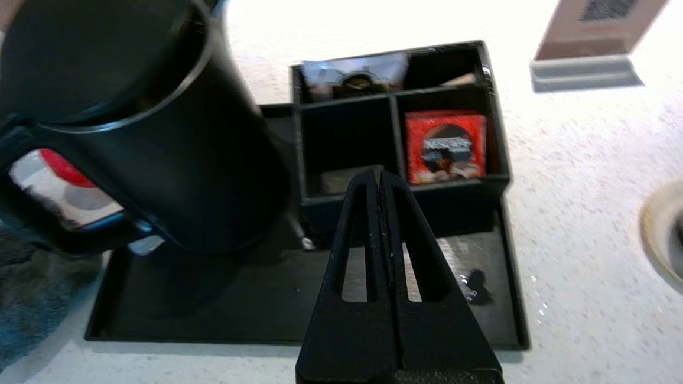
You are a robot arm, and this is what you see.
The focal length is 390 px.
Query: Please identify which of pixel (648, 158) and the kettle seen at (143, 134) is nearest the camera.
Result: The kettle seen at (143, 134), it seems.
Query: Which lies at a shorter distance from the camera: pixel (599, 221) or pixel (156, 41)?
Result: Pixel (156, 41) is in front.
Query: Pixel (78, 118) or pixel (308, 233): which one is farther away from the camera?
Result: It would be pixel (308, 233).
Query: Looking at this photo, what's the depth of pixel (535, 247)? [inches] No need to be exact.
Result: I'd estimate 13 inches.
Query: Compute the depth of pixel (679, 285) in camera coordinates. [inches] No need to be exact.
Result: Looks like 12 inches.
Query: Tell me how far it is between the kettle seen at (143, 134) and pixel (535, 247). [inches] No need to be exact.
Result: I'd say 13 inches.
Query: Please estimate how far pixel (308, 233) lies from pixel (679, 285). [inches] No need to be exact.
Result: I get 13 inches.
